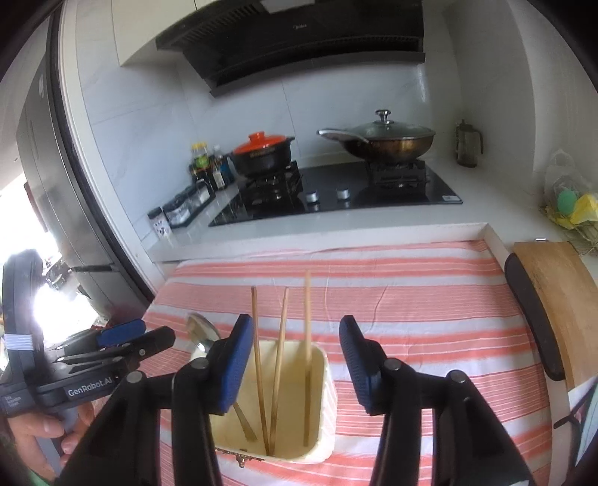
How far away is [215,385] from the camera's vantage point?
2.91 inches

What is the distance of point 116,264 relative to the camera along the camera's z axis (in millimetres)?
687

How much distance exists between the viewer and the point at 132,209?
639mm

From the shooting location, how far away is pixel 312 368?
0.226 m

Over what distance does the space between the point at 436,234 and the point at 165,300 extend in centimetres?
70.1

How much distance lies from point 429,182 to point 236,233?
1.987ft

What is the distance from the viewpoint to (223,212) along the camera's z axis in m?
0.753

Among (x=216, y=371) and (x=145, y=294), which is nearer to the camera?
(x=216, y=371)

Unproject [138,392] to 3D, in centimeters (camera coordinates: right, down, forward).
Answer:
(-5.9, 5.1, 6.1)

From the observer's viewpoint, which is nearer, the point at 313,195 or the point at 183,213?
the point at 313,195

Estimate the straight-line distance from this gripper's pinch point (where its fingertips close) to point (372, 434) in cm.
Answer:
23.2

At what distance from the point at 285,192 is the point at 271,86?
1.735ft

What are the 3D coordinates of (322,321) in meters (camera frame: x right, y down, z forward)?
(0.048, 0.111, 0.394)

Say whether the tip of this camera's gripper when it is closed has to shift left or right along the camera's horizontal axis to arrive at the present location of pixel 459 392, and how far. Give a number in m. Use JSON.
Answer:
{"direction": "right", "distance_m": 0.062}

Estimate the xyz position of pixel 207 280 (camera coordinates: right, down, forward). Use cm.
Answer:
(-22.7, 5.8, 56.3)

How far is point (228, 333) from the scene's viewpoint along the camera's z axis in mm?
416

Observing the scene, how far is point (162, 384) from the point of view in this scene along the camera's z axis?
0.070 metres

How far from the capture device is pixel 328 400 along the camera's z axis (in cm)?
18.9

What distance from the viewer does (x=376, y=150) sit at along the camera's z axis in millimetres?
549

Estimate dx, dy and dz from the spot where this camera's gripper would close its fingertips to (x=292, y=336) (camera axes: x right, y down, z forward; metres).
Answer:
(-0.005, 0.098, 0.254)

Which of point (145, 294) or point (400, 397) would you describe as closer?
point (400, 397)

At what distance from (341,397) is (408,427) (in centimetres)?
27.1

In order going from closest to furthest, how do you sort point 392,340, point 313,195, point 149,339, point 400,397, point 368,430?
point 400,397 < point 149,339 < point 368,430 < point 392,340 < point 313,195

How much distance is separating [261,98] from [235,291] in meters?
0.842

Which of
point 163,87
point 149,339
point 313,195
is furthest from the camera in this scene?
point 163,87

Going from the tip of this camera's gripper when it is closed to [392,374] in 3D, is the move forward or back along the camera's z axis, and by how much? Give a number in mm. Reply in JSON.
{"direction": "back", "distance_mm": 55}

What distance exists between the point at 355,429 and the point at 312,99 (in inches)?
41.70
